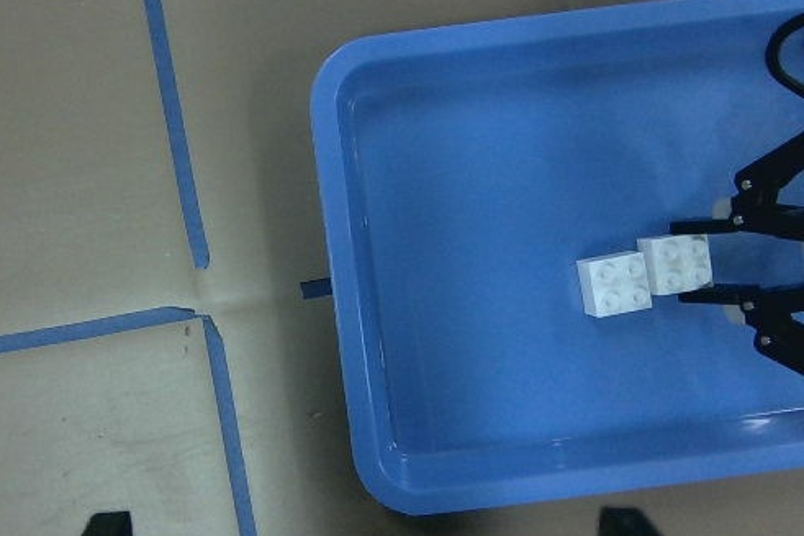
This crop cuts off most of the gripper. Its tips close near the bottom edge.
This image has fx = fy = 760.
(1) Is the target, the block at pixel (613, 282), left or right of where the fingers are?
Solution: right
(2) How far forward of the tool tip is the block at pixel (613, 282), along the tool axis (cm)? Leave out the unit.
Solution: 27
